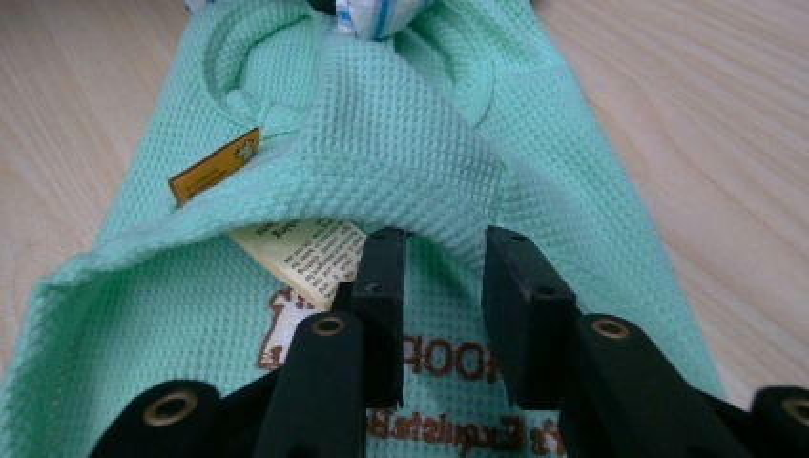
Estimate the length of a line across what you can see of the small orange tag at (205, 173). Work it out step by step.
Actual span ≈ 2.9 cm
Edge pixels: (172, 194), (259, 141)
Apparent span = √((259 − 172)² + (194 − 141)²) = 102 px
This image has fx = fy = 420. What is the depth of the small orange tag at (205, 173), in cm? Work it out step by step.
Distance from the camera = focal length × actual span ÷ apparent span = 420 × 2.9 ÷ 102 = 11.9 cm
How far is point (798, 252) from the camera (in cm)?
11.6
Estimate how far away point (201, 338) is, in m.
0.100
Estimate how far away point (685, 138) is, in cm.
13.4
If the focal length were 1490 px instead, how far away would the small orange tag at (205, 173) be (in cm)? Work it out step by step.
Distance from the camera = focal length × actual span ÷ apparent span = 1490 × 2.9 ÷ 102 = 42.4 cm
